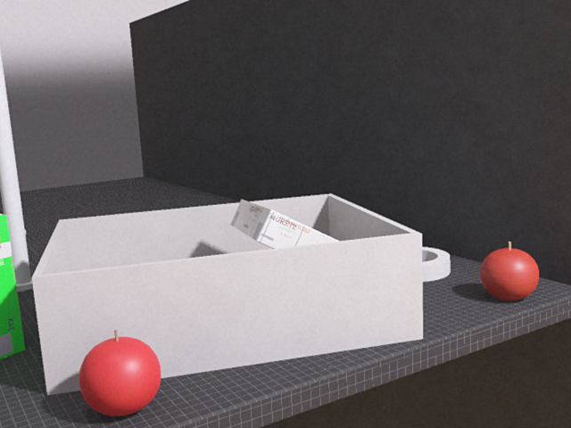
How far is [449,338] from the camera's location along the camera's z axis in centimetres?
71.4

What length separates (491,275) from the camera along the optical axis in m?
0.80

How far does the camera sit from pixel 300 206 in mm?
956

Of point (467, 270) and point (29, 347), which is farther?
point (467, 270)

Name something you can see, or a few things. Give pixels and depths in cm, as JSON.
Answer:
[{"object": "box", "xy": [274, 227], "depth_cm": 68.9}]

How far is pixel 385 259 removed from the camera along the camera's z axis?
2.239 feet

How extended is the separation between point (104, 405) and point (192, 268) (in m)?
0.15

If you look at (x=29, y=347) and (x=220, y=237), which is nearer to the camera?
(x=29, y=347)

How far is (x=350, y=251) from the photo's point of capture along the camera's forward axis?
26.38 inches

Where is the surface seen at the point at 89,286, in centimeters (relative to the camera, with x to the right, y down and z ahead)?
(-18.9, 7.0, 60.7)

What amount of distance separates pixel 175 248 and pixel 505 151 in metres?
0.50

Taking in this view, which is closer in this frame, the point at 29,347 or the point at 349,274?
the point at 349,274

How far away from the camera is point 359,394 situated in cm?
132.7

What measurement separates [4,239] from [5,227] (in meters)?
0.01

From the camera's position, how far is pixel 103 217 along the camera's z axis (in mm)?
884

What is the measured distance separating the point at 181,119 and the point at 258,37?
0.54 meters

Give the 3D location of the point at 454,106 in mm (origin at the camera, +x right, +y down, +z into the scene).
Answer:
(262, -167, 995)

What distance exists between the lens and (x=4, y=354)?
2.324 ft
